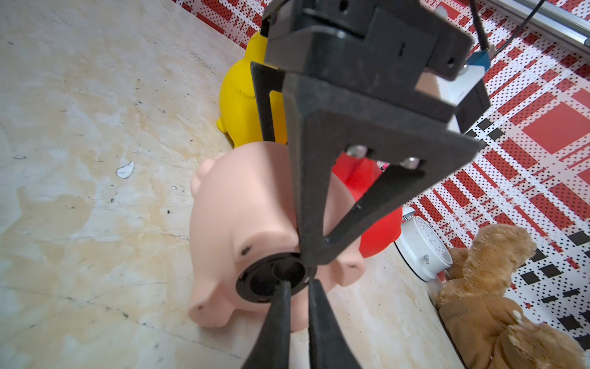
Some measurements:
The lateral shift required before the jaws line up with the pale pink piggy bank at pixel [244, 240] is 2.3 centimetres to the left.
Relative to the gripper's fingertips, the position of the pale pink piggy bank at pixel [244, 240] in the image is higher.
